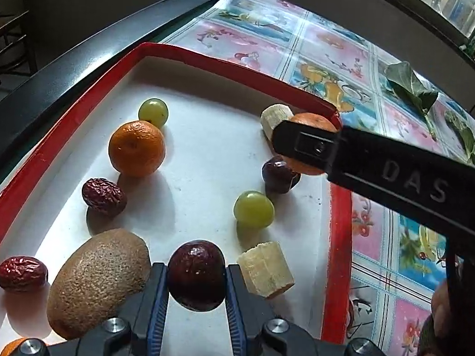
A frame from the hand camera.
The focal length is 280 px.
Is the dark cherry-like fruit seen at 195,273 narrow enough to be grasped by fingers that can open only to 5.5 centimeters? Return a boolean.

True

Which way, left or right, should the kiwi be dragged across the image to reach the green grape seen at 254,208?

Right

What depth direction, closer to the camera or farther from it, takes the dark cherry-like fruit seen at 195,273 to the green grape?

Farther

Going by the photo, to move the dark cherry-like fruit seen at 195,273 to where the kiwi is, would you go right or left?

Left

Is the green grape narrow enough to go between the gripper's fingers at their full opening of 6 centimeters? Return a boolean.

True

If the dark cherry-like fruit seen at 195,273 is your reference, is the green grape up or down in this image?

Up

